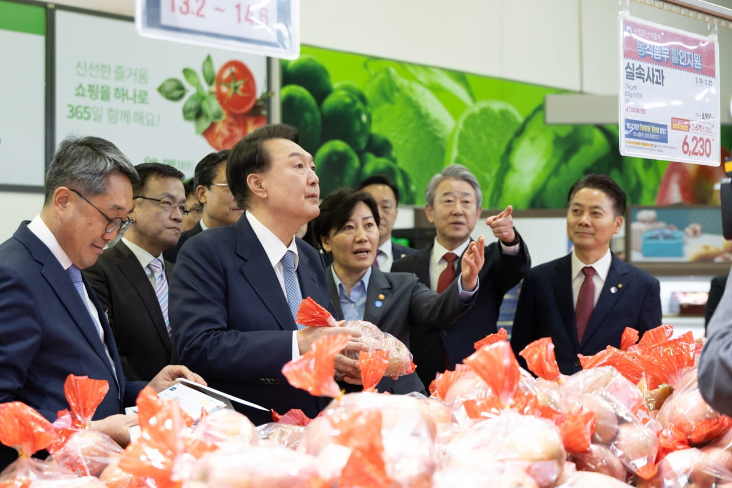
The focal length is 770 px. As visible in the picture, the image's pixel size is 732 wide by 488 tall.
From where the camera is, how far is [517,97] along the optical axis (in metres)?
7.58

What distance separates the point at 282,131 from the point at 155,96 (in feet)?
11.0

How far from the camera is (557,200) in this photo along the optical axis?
25.6 feet

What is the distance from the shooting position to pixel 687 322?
564cm

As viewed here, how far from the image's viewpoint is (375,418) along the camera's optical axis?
104cm

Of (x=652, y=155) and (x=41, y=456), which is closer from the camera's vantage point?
(x=41, y=456)

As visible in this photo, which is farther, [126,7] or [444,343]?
[126,7]

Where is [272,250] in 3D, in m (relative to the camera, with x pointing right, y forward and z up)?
(-0.28, 2.36, -0.02)

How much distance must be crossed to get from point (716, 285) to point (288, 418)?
3401 millimetres

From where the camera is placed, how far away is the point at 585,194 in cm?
357

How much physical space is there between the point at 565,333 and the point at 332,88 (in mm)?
3622

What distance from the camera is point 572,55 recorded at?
7.94 metres

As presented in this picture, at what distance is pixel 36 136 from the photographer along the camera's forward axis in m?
5.03

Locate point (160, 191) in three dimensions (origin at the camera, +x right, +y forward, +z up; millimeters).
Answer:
(-918, 3453, 233)

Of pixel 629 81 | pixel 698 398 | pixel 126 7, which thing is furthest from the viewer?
pixel 126 7

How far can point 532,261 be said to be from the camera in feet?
18.8

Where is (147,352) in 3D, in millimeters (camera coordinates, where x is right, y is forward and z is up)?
(-847, 3008, -421)

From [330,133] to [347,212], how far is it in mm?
3112

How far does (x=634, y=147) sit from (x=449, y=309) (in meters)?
0.93

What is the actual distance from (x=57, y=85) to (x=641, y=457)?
15.5 feet

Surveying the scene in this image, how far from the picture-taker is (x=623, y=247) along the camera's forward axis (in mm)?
5934

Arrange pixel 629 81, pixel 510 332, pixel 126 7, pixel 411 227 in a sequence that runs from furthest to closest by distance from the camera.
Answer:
pixel 411 227 → pixel 126 7 → pixel 510 332 → pixel 629 81

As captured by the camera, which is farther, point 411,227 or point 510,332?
point 411,227
